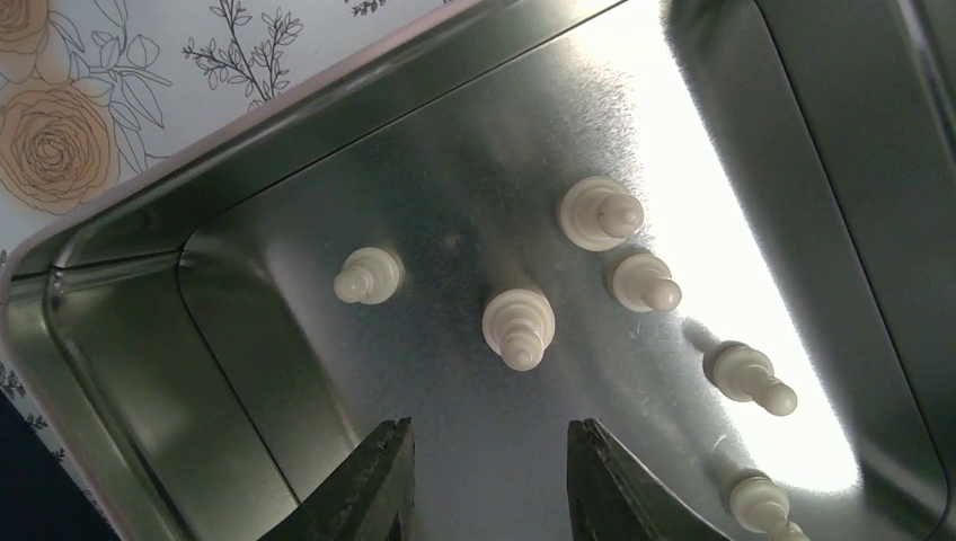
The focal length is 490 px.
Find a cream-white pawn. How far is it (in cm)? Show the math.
Position in the image: (745, 380)
Edges: (715, 360), (797, 401)
Apparent size = √((797 − 715)² + (401 − 360)²) = 92 px
Physical size ≈ 2.4 cm
Depth = focal length × physical size / apparent size = 490 × 2.4 / 92 = 12.8 cm
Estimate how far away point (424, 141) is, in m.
0.135
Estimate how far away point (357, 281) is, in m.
0.120
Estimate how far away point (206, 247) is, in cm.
14.3
